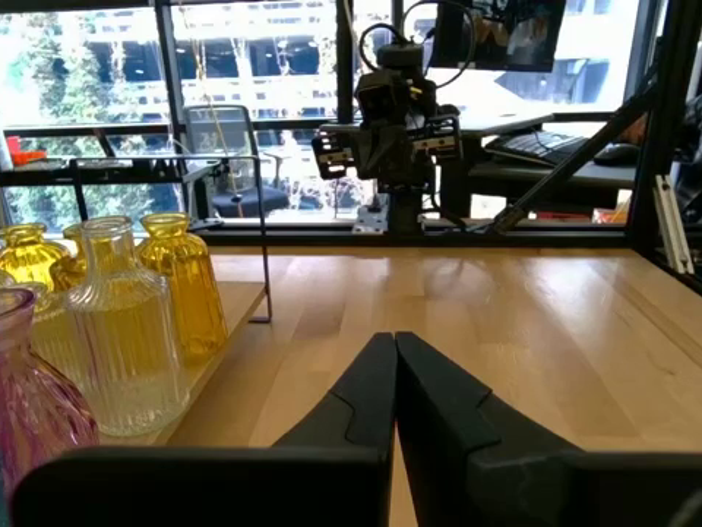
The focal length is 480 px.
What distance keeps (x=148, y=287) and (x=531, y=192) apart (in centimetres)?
58.0

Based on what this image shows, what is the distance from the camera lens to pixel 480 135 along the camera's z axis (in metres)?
0.949

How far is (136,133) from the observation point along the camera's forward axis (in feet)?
8.799

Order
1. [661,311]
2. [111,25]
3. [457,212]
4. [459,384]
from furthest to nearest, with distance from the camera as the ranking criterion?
1. [111,25]
2. [457,212]
3. [661,311]
4. [459,384]

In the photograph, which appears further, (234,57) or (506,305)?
(234,57)

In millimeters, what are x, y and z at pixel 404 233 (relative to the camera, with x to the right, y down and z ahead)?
(81, -45, 723)

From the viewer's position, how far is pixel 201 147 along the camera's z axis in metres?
2.791

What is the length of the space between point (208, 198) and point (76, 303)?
83.40 inches

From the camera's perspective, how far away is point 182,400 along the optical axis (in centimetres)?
31.0

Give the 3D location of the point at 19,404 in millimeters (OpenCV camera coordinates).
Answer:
(-149, 63, 208)

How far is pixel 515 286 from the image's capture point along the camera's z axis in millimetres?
580

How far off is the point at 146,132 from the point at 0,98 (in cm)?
83.9

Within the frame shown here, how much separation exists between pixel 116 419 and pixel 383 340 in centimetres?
24.8

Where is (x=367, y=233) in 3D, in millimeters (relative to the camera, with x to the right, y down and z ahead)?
(25, -46, 728)

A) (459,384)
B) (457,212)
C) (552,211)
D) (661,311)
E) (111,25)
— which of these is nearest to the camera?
(459,384)

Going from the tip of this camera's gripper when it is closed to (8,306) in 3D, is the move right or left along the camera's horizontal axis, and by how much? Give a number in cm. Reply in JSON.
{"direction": "left", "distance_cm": 16.9}

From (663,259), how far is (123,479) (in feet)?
2.512

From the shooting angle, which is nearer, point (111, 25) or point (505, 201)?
point (505, 201)

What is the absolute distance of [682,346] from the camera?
443 mm

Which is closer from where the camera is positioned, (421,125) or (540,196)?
(421,125)

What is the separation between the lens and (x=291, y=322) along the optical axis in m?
0.506

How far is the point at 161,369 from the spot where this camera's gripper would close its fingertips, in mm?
226

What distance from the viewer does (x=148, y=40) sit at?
260.1 centimetres

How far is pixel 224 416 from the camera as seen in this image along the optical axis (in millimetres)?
362

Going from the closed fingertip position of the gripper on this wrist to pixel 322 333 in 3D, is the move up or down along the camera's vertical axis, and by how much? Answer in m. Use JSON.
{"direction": "down", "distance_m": 0.050}

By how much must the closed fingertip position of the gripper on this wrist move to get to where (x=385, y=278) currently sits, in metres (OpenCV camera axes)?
(0.035, -0.001, 0.500)

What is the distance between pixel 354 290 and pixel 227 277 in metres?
0.172
